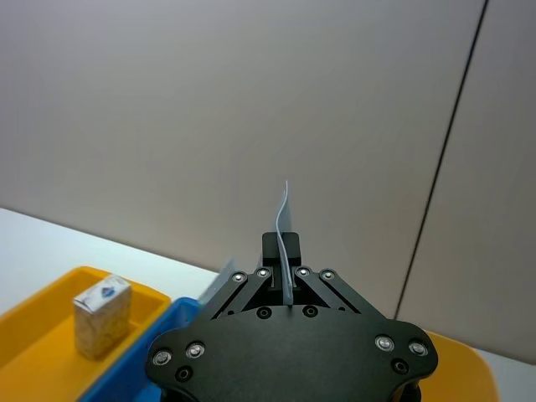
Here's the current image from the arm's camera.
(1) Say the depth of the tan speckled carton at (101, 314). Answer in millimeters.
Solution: 386 millimeters.
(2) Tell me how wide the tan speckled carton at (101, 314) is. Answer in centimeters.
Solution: My estimate is 7.2 centimeters.
